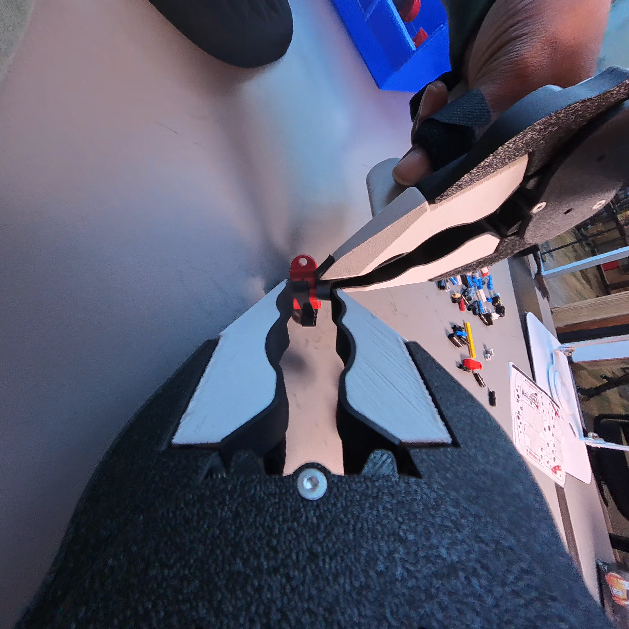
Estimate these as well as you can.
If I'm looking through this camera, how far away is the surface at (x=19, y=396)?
Somewhere near 8.9 centimeters.
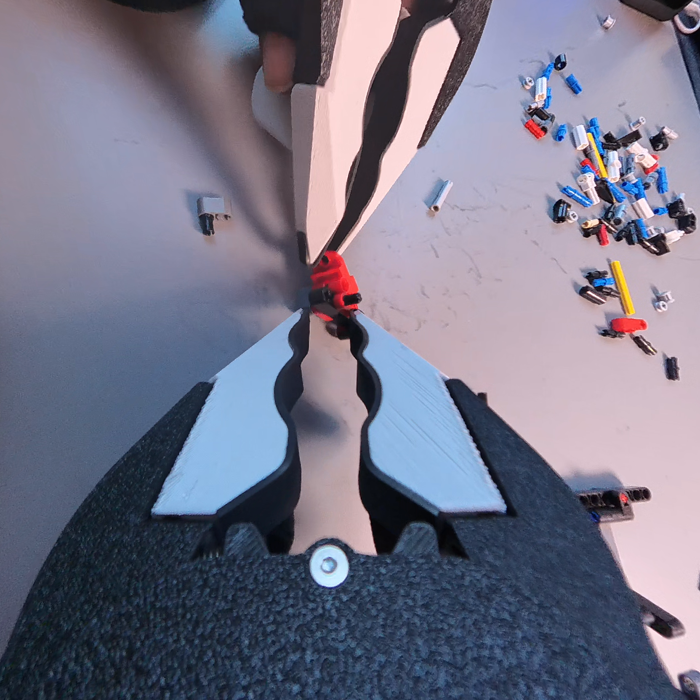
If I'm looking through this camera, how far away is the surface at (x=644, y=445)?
Somewhere near 22.6 centimeters.
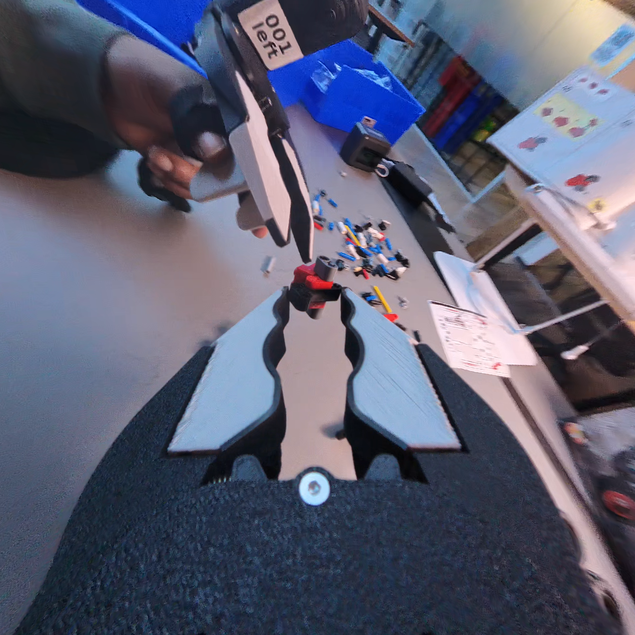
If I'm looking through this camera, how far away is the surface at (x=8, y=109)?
Somewhere near 20.2 centimeters.
